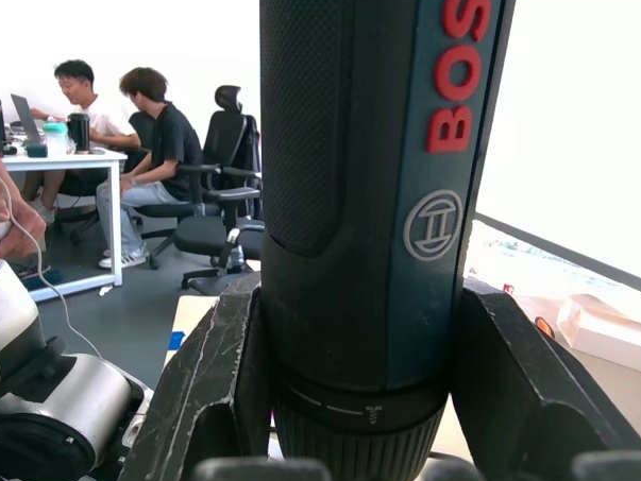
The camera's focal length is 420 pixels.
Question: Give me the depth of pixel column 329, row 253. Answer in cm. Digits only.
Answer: 6.2

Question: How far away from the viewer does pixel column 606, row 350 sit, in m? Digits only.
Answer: 0.593

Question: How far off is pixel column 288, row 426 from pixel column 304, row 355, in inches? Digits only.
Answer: 0.9

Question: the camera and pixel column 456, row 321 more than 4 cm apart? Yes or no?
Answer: Yes.

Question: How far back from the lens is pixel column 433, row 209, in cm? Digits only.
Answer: 6.1

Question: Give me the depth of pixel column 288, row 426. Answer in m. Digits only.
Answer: 0.085

